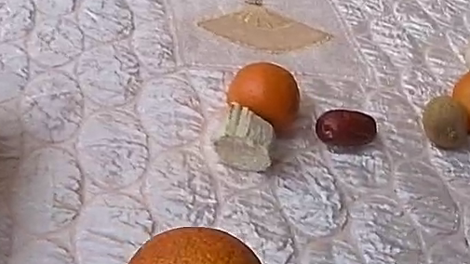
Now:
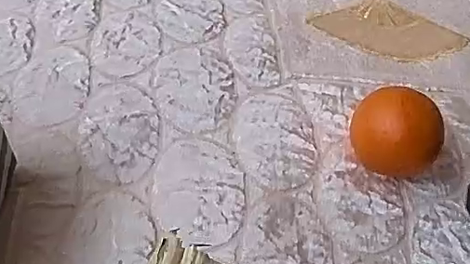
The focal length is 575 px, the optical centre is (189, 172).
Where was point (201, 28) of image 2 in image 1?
[114, 30]
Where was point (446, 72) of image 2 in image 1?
[310, 60]
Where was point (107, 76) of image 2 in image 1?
[41, 66]
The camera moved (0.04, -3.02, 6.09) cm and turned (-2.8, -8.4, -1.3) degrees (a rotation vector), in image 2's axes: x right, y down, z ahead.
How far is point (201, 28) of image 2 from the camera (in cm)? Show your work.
Match in image 1: (114, 30)
Lens distortion: small
With the camera's turn undone = (114, 30) rotated by (2.8, 8.4, 1.3) degrees = (202, 0)
Disparity in y = 0 - 28 = -28 px
Pixels from centre = 0 - 172 = -172 px
Depth = (focal length * move down - pixels from centre * move ahead) / disparity = (575 * (-3.02) - (-172) * 6.09) / (-28) = (-1736.5 - (-1047.48)) / (-28) = -689.02 / (-28) = 24.6 cm
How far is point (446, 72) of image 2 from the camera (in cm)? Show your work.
Match in image 1: (310, 60)
Lens distortion: too large to triangulate
Depth ≈ 22.5 cm
